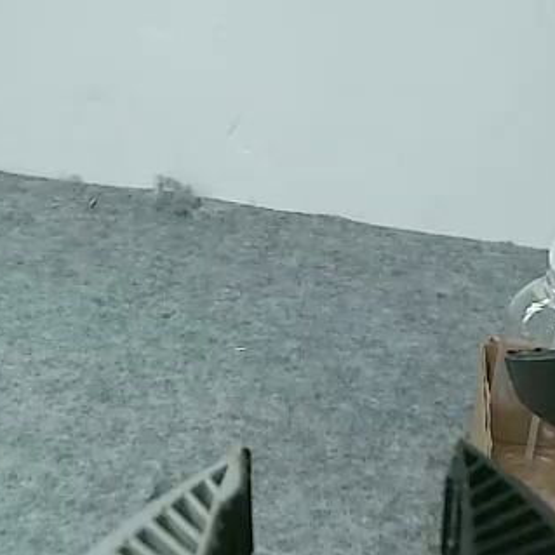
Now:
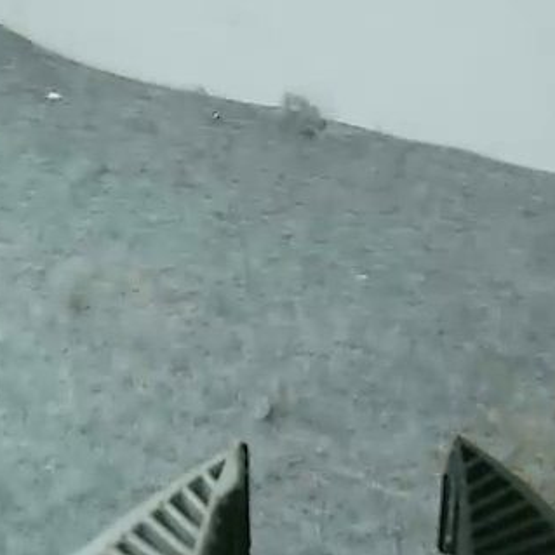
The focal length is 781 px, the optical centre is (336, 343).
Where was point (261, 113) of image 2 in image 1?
[137, 197]
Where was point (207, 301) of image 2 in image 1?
[90, 388]
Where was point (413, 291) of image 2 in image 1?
[290, 357]
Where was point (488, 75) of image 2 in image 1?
[347, 148]
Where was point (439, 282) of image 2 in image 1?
[314, 347]
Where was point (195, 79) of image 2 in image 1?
[70, 167]
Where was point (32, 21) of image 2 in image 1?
out of view
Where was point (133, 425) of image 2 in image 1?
[17, 520]
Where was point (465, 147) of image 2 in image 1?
[335, 213]
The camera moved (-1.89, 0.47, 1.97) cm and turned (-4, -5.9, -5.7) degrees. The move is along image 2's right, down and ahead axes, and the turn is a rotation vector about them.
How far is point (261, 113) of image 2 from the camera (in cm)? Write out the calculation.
Match in image 1: (137, 197)
Lens distortion: small
With the camera's turn undone = (137, 197) rotated by (4, 5.9, 5.7) degrees = (236, 128)
Parallax in x = 236 − 261 = -25 px
Pixels from centre = 236 − 336 = -100 px
Depth = (focal length × move right − pixels from centre × move ahead) / parallax = (781 × (-1.89) − (-100) × 1.97) / (-25) = (-1476.09 − (-197)) / (-25) = -1279.09 / (-25) = 51.2 cm
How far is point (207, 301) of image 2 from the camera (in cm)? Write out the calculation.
Match in image 1: (90, 388)
Lens distortion: small
With the camera's turn undone = (90, 388) rotated by (4, 5.9, 5.7) degrees = (175, 313)
Parallax in x = 175 − 207 = -32 px
Pixels from centre = 175 − 336 = -161 px
Depth = (focal length × move right − pixels from centre × move ahead) / parallax = (781 × (-1.89) − (-161) × 1.97) / (-32) = (-1476.09 − (-317.17)) / (-32) = -1158.92 / (-32) = 36.2 cm
